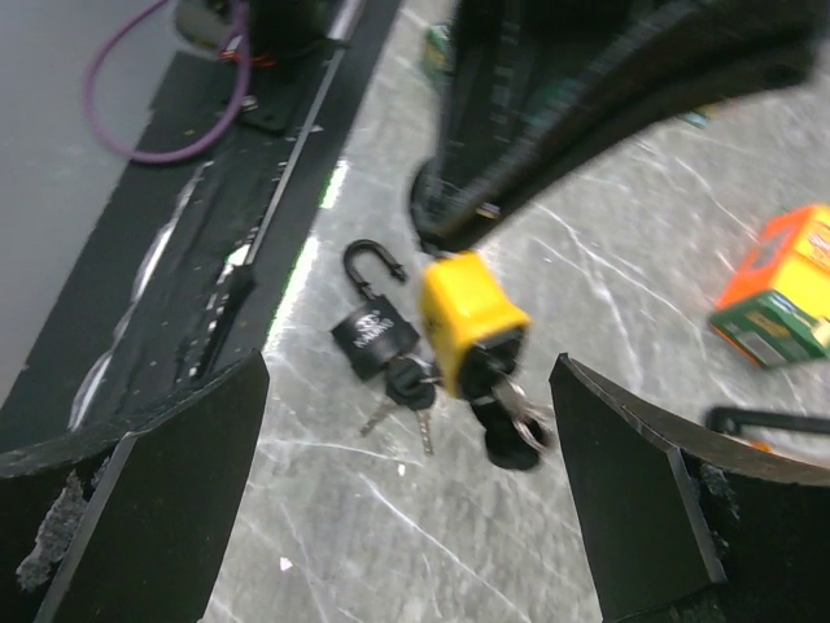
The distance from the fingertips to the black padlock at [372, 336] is 9.6 in.
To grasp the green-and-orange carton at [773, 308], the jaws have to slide right.
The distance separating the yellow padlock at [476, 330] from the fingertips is 1.1 in.
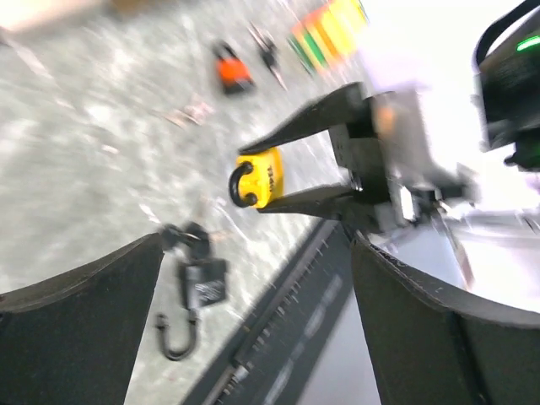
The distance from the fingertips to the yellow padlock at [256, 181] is 4.9 in.
